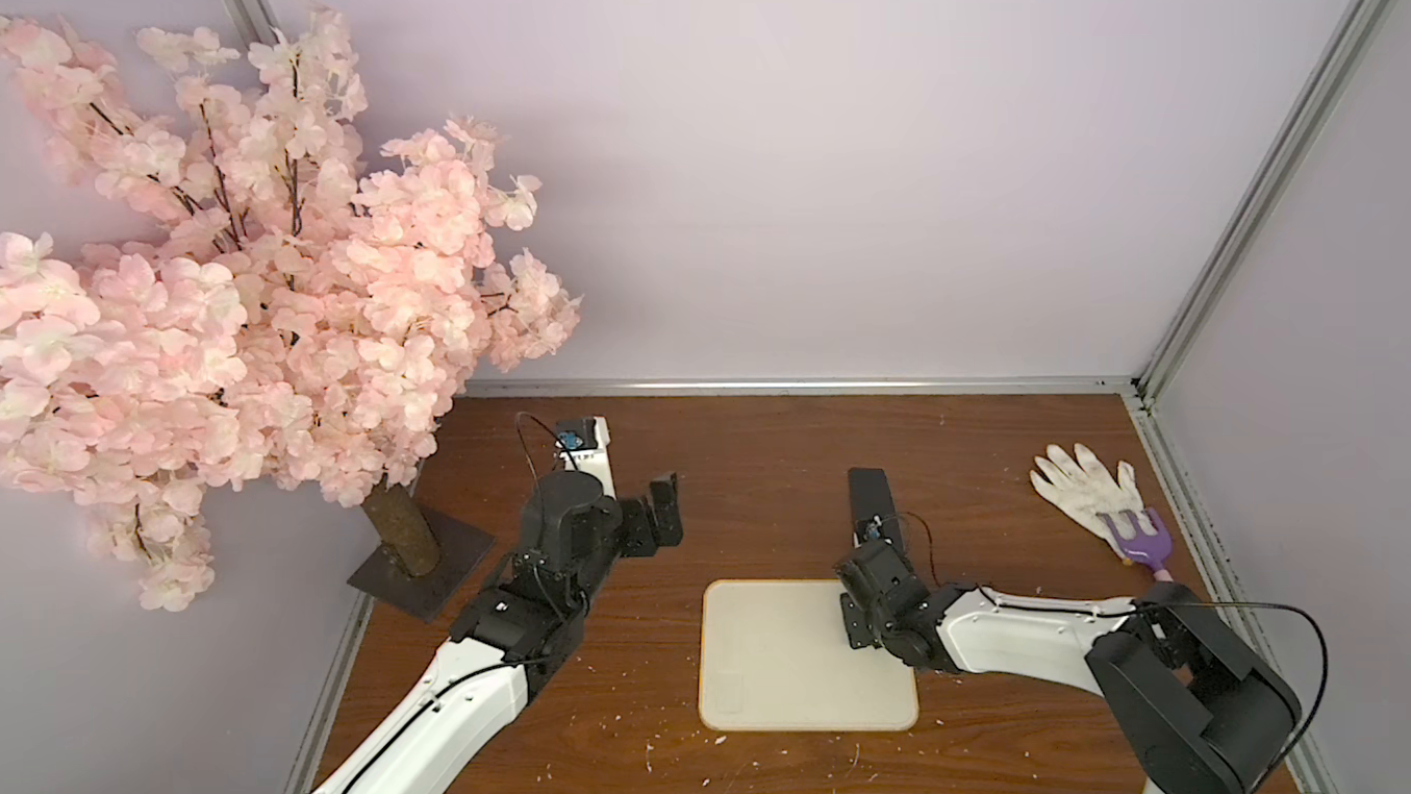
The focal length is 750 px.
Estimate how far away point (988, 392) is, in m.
1.243
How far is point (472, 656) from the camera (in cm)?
54.2
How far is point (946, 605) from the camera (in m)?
0.693
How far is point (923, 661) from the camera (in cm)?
69.3
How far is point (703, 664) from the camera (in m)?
0.931
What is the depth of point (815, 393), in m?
1.241
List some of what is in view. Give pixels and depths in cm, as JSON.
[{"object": "pink cherry blossom tree", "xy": [369, 281], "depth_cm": 65.2}, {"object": "dark metal tree base plate", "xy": [381, 577], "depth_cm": 102.4}, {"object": "white work glove", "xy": [1074, 486], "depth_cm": 110.3}]
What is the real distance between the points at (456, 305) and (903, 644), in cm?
50.7
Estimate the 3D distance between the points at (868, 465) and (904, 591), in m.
0.396
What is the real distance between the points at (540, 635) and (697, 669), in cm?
39.5
